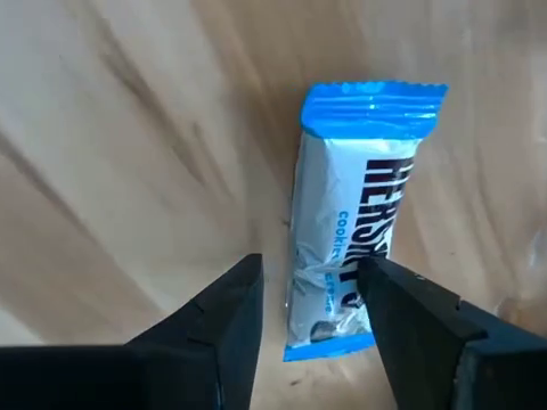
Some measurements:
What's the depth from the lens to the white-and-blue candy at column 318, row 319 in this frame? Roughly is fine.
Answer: 110 mm, roughly.
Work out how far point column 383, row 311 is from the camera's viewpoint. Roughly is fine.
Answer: About 90 mm from the camera.
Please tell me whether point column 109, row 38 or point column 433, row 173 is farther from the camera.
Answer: Point column 433, row 173, it's more distant.
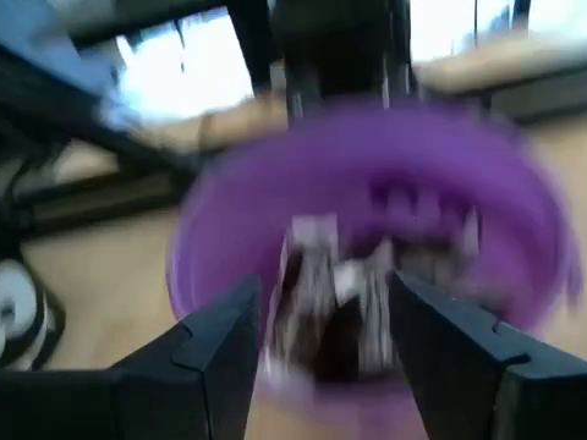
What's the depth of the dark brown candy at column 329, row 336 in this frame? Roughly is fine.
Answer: 173 mm, roughly.
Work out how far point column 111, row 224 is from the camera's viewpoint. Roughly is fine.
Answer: About 381 mm from the camera.
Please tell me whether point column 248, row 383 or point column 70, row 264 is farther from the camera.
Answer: Point column 70, row 264, it's more distant.
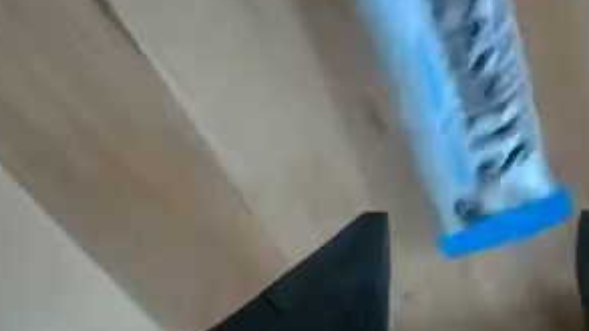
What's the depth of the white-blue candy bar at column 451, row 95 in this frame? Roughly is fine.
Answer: 134 mm, roughly.
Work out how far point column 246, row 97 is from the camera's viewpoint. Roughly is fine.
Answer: About 151 mm from the camera.
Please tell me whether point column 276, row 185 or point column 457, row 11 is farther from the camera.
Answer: Point column 276, row 185, it's more distant.
